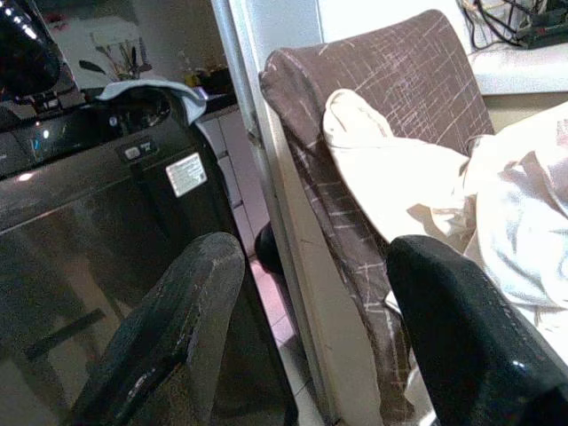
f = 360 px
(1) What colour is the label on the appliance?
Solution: The label is white.
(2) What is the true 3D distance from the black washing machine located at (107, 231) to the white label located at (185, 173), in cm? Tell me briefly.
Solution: Roughly 13.3 centimeters.
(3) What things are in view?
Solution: In view are a black appliance with a label, brown patterned fabric, pale cloth, a door frame, a tiled floor, utensils, cables and two gripper fingers.
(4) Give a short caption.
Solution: Two dark gripper fingers reach toward pale cloth draped over brown patterned fabric, beside a black appliance.
